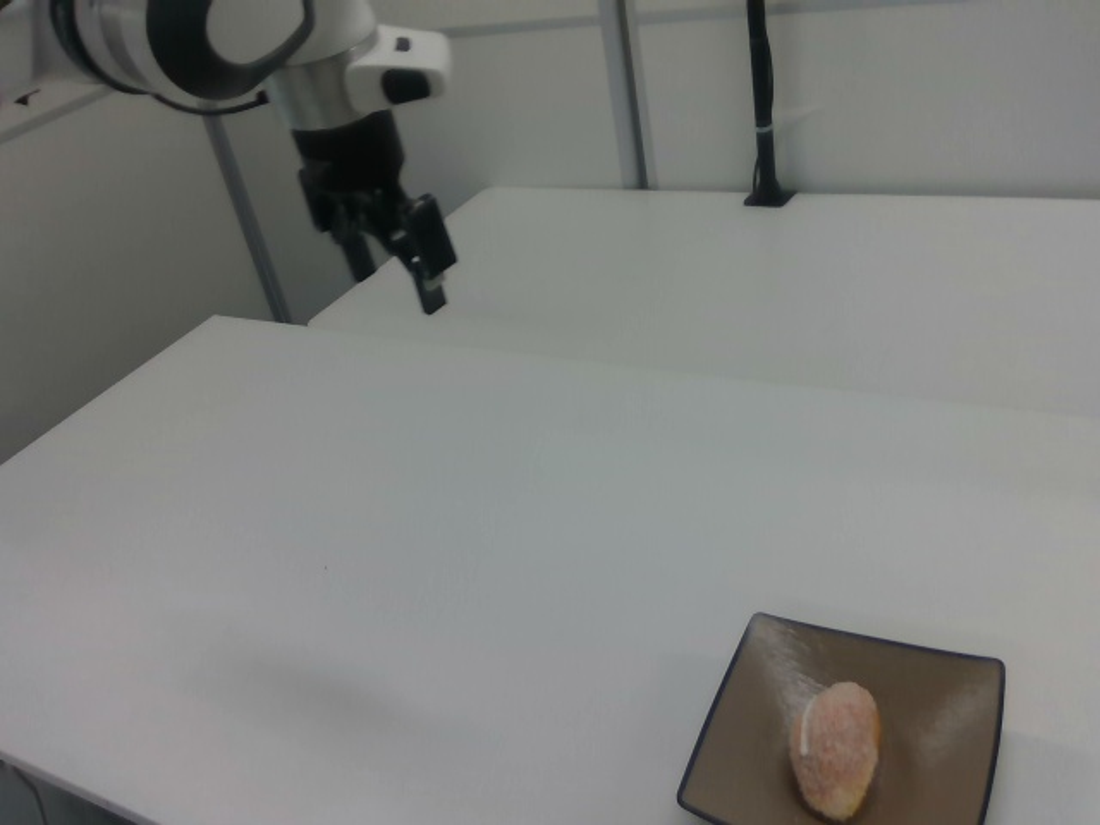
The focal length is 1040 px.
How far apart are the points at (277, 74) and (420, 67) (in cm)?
9.6
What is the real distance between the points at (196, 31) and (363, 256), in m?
0.301
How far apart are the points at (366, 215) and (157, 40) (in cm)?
22.1
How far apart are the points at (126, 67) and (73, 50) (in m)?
0.049
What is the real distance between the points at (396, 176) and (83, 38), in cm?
22.7
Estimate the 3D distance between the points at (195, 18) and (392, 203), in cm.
21.4
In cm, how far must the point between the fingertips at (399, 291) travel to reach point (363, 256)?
4.7
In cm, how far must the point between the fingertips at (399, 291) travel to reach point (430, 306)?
5.0
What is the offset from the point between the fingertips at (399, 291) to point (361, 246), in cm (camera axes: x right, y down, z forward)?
-3.3, -3.9, 1.0
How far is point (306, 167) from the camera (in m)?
0.769
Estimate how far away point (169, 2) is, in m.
0.592
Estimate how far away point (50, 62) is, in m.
0.660
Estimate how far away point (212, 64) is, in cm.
61.3
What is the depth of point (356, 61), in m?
0.705
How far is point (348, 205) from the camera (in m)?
0.809
